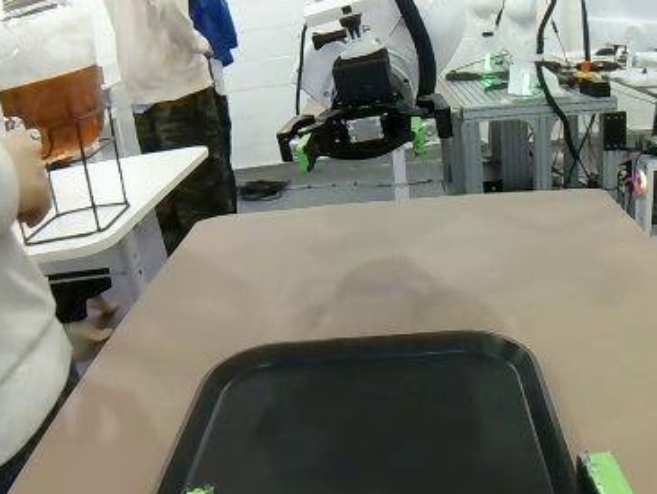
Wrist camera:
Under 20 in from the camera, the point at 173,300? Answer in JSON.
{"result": false}
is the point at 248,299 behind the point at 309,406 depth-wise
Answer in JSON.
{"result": true}
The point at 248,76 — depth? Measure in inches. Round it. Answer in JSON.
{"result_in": 161}
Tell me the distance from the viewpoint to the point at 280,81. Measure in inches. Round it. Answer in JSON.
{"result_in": 161}
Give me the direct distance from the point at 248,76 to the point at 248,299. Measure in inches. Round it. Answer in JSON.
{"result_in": 143}
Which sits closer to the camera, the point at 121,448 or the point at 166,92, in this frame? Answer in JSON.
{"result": "point at 121,448"}
